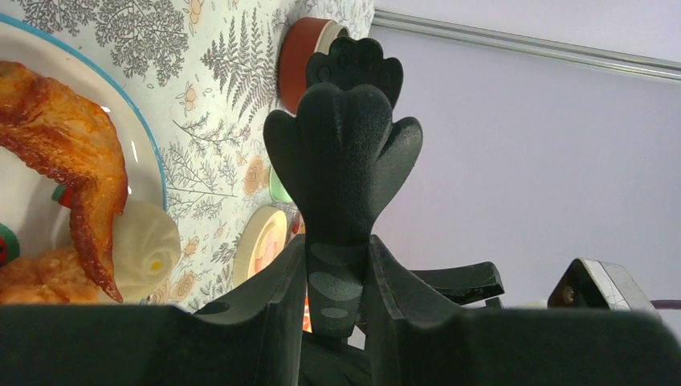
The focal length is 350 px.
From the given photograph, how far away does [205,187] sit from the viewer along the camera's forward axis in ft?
1.000

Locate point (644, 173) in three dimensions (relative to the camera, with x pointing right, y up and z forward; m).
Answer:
(0.654, 0.051, 0.738)

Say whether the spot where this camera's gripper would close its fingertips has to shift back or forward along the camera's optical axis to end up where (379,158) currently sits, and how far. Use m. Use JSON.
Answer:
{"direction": "back", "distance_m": 0.035}

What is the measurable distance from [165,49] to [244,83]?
108 millimetres

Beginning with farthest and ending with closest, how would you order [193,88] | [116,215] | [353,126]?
[193,88], [116,215], [353,126]

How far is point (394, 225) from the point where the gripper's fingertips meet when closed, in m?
0.658

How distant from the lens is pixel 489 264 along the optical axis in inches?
8.74

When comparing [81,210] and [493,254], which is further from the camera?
[493,254]

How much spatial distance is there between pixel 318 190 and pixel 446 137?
0.744 meters

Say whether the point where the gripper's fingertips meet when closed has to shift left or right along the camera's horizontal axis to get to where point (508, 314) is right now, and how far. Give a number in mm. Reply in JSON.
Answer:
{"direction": "right", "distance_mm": 18}

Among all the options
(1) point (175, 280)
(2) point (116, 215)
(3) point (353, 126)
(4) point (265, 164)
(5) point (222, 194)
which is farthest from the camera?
(4) point (265, 164)

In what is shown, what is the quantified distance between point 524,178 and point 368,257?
76.5 cm

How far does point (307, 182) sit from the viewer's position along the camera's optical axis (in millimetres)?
116

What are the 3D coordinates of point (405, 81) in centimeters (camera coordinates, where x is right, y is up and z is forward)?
(15.3, 27.7, 83.1)

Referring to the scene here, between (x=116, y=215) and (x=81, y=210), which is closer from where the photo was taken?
(x=81, y=210)

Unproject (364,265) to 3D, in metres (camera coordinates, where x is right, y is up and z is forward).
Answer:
(0.009, -0.027, 0.133)

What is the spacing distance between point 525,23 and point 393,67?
0.772 meters

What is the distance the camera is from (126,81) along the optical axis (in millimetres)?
196

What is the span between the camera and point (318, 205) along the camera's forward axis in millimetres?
118

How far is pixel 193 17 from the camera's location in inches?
9.25

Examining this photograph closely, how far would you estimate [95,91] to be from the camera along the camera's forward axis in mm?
158

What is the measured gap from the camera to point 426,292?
0.275 ft

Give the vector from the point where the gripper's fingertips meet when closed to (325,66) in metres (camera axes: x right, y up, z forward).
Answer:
(-0.006, 0.080, 0.013)

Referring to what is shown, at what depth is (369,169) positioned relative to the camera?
11.3 cm

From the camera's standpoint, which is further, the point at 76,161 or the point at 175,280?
the point at 175,280

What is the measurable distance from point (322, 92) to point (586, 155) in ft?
2.788

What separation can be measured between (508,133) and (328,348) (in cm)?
76.3
